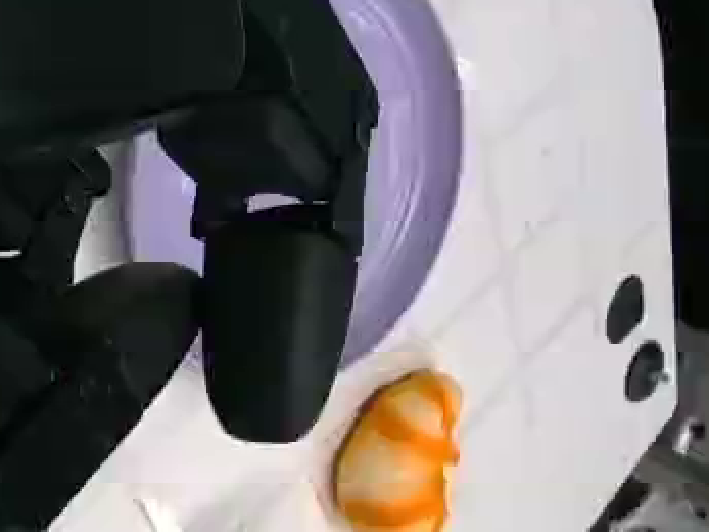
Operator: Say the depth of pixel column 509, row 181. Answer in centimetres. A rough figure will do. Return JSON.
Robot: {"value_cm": 51}
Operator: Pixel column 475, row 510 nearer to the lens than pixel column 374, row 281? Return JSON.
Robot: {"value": false}
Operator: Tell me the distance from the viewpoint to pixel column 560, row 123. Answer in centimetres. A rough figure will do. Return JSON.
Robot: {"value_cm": 54}
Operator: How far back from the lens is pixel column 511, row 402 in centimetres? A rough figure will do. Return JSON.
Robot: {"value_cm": 58}
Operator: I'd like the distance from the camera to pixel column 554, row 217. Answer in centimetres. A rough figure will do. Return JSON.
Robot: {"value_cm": 56}
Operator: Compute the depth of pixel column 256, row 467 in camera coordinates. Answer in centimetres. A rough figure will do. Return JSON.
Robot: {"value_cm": 41}
